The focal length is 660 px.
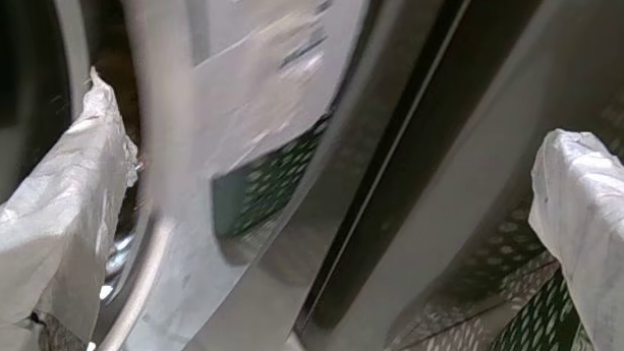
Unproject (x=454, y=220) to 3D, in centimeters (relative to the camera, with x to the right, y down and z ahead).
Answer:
(8.5, 2.7, 40.4)

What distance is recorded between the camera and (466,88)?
11.62 inches

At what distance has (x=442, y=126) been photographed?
0.319 meters

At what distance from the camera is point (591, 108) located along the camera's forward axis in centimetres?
33.8

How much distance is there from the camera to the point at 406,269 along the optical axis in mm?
461

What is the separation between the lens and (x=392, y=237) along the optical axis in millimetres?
411

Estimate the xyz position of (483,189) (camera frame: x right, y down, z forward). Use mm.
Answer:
(95, 8, 377)

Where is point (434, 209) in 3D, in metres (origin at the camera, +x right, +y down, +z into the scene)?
(0.069, 0.019, 0.381)

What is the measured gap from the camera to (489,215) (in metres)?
0.413

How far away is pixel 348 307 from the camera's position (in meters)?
0.512

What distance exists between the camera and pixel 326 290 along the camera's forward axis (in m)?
0.505

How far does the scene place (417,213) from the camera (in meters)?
0.383
